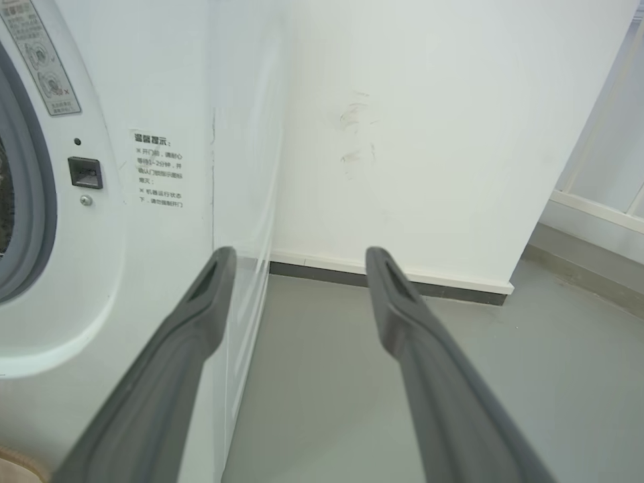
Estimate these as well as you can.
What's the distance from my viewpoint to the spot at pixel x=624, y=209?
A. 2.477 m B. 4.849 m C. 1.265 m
C
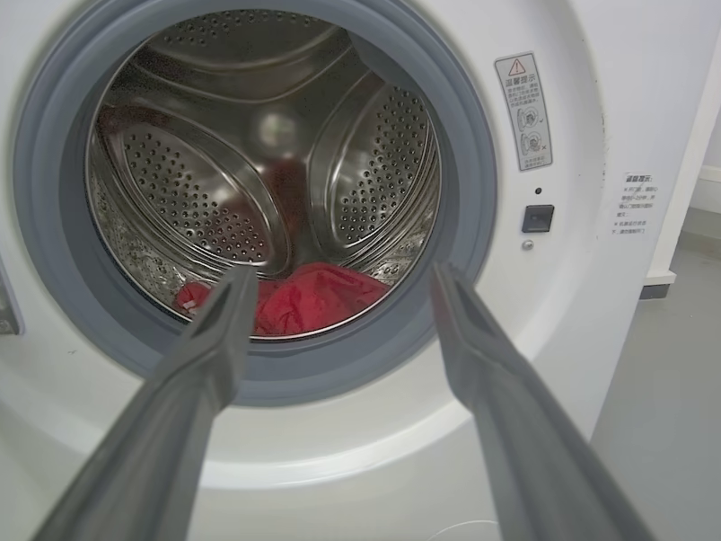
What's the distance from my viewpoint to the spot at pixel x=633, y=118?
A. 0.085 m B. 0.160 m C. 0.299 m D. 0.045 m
C
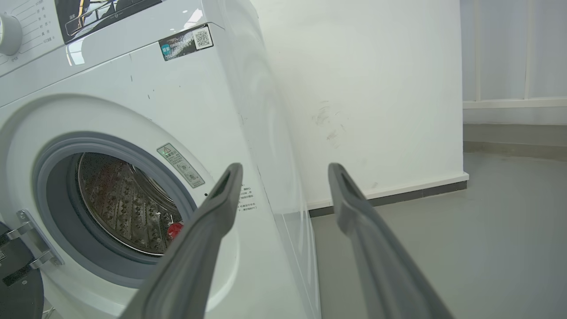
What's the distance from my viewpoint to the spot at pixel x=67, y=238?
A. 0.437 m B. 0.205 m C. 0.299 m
A
